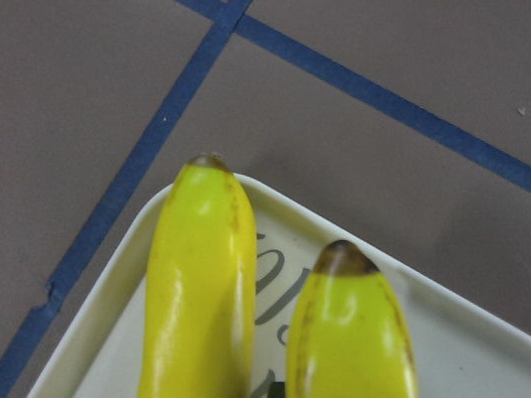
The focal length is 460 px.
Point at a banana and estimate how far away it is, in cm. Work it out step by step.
Pixel: (202, 259)
Edge pixels: (146, 274), (254, 281)
Size in pixels = √((254 − 146)² + (281 − 274)²) = 108 px
Actual size ≈ 3.4 cm
Distance from the camera = focal length × actual size ÷ size in pixels = 460 × 3.4 ÷ 108 = 14.5 cm
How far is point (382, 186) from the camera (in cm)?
18.7
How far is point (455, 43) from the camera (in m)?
0.197
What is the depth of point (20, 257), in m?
0.184
